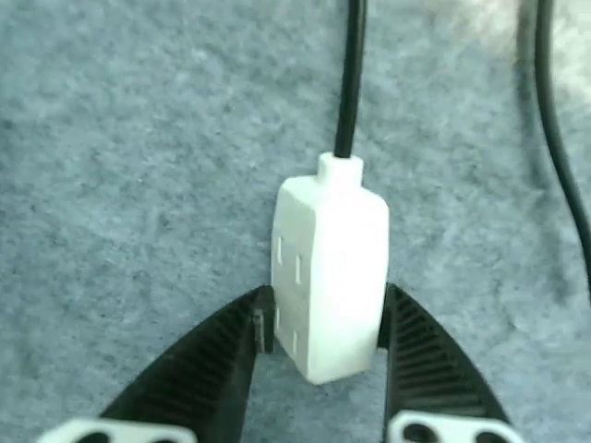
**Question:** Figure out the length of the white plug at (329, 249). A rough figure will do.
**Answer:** About 6 centimeters.

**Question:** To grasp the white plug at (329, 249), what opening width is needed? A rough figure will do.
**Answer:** About 3 centimeters.

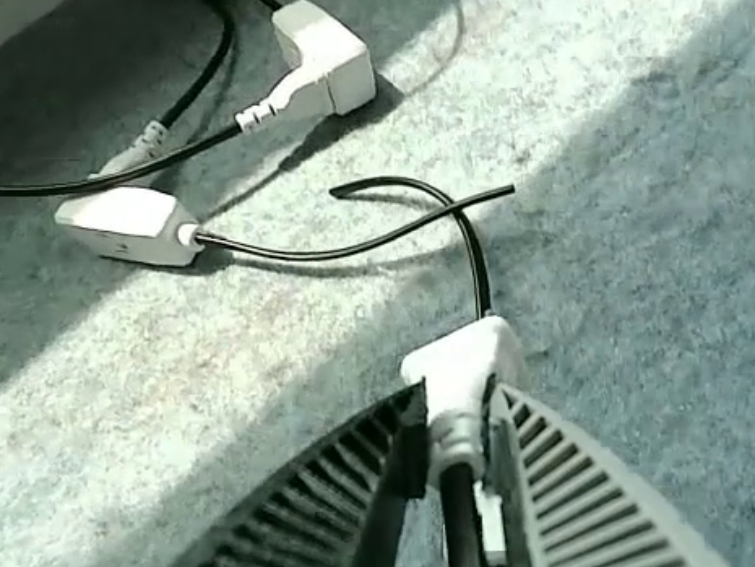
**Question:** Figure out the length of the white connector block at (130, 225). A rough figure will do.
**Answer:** About 6 centimeters.

